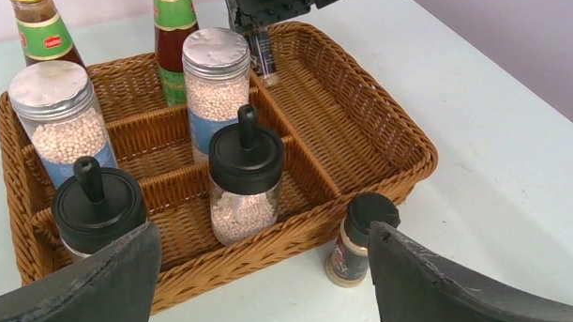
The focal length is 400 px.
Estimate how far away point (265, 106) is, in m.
0.456
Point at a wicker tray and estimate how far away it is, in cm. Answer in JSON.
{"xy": [358, 149], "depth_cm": 48.2}
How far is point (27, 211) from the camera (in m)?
0.344
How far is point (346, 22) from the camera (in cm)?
67.3
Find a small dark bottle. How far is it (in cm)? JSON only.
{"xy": [369, 208], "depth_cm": 31.5}
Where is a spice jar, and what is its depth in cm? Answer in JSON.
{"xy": [52, 93], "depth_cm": 29.3}
